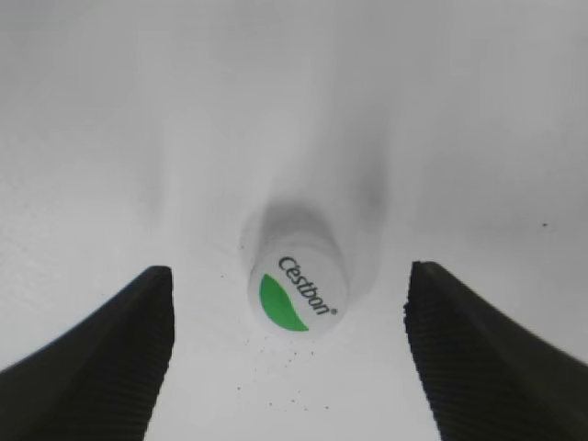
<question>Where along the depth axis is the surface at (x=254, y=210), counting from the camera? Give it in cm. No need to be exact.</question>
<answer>14 cm</answer>
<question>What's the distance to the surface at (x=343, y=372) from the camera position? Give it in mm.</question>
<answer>146 mm</answer>
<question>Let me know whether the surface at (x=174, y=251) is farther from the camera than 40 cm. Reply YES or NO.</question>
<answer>NO</answer>
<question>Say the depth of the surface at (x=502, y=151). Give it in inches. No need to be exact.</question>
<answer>5 in</answer>
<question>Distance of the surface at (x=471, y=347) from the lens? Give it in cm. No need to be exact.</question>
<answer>8 cm</answer>
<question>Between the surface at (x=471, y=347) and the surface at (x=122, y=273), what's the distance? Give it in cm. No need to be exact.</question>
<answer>11 cm</answer>
